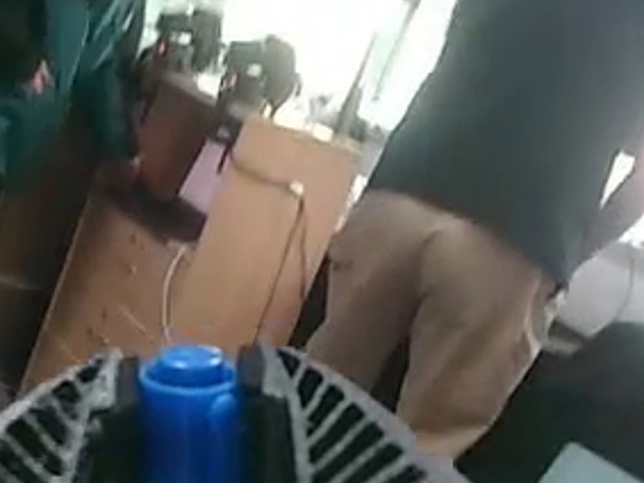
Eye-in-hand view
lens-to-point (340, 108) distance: 9.1 feet
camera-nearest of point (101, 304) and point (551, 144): point (551, 144)
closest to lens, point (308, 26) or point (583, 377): point (583, 377)
